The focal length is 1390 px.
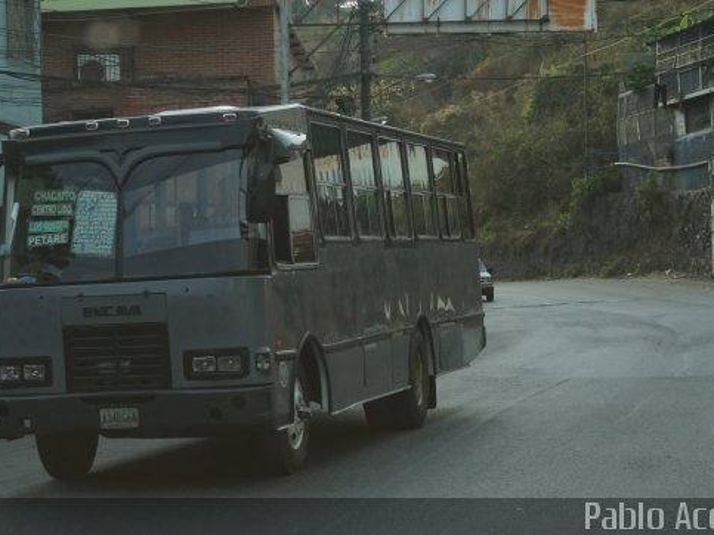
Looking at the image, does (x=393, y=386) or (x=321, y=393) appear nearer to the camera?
(x=321, y=393)

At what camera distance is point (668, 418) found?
556 inches

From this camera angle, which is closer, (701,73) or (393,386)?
(393,386)

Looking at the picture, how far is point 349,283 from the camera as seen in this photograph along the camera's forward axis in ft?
41.8

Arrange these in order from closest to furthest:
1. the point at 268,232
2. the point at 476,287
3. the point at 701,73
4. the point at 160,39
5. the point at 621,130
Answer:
the point at 268,232
the point at 476,287
the point at 160,39
the point at 701,73
the point at 621,130

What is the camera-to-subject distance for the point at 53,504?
10059 mm

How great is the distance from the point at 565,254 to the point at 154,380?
60.1 metres

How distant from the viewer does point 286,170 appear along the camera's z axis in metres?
11.4

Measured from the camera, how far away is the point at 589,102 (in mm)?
75842

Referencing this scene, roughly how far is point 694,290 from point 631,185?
17.8 meters

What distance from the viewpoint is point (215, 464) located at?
12.2m

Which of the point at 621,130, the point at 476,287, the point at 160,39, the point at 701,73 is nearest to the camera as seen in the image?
the point at 476,287

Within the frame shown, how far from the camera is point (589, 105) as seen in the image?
75529mm

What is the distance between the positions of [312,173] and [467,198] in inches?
233

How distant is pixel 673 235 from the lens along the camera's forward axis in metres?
60.7

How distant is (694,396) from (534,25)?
64.1 ft

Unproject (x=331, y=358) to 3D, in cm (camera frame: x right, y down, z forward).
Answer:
(-22, 78, 1199)

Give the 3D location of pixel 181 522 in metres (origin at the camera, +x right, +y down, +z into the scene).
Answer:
(-1.14, 1.65, 9.00)

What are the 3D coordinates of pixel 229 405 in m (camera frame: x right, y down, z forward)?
(-0.93, 1.01, 10.20)

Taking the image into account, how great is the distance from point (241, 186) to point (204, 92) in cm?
2571

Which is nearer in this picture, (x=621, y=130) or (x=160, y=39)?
(x=160, y=39)

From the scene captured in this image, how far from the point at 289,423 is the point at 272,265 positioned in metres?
1.23

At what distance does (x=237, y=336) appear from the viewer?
10.3 m
